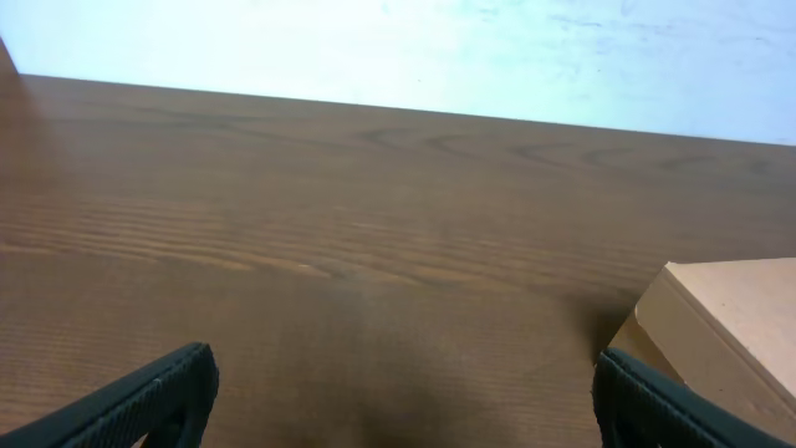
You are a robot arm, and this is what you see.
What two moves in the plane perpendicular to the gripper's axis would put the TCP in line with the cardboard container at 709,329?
Move the gripper 145mm right and 54mm down.

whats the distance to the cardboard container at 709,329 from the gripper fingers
Around 173mm, I'd say.

